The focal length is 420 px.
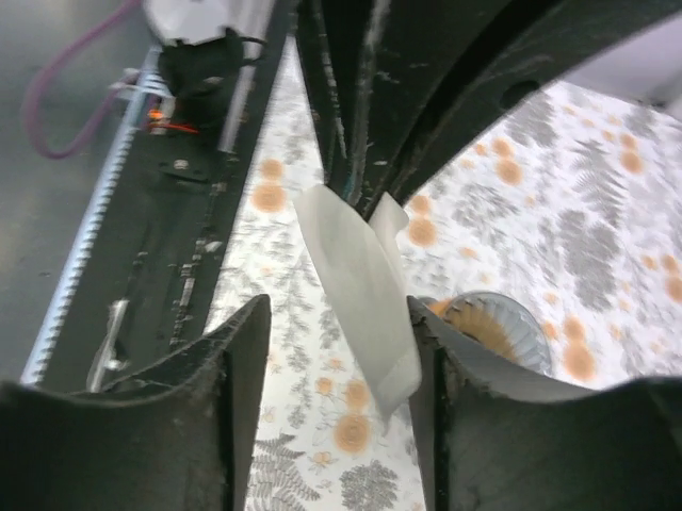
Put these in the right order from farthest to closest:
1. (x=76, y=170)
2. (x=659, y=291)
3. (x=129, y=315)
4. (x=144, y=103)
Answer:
(x=659, y=291) > (x=144, y=103) > (x=76, y=170) > (x=129, y=315)

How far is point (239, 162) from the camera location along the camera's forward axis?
0.527m

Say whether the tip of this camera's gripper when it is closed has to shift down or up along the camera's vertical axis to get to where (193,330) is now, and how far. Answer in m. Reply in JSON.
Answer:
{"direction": "down", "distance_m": 0.062}

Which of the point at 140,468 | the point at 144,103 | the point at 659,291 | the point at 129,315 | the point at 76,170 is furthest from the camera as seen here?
the point at 659,291

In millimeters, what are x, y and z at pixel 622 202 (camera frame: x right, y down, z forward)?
(442, -85, 645)

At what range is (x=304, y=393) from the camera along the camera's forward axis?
0.453 metres

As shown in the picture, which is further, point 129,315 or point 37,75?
point 37,75

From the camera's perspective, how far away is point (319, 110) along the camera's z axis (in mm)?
131

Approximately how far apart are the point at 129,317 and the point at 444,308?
32.2cm

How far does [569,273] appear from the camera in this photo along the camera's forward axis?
579 millimetres

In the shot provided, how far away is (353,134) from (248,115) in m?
0.495

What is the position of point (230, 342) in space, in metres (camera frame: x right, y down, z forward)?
(-0.026, 0.021, 0.101)

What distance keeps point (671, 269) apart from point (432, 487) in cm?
70.2

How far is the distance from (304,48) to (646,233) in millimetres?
701

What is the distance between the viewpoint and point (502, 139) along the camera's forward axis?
0.633 metres

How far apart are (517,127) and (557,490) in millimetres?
686

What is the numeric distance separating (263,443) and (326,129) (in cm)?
38.7

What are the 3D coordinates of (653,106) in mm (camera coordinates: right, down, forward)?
(586, -280, 770)

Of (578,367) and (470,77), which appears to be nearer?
(470,77)

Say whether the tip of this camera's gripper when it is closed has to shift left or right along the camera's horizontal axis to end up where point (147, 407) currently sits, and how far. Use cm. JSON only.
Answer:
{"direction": "left", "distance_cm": 2.5}

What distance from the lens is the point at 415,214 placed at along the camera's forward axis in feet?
1.827

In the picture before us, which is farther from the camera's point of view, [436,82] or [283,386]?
[283,386]

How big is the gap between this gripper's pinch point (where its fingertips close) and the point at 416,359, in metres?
0.041

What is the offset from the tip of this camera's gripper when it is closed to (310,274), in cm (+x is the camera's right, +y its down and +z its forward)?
(-3.2, 0.3, 34.9)

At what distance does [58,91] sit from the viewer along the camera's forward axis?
1.646 feet

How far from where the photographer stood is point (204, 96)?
46.6cm

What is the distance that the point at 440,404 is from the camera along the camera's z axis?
0.098 metres
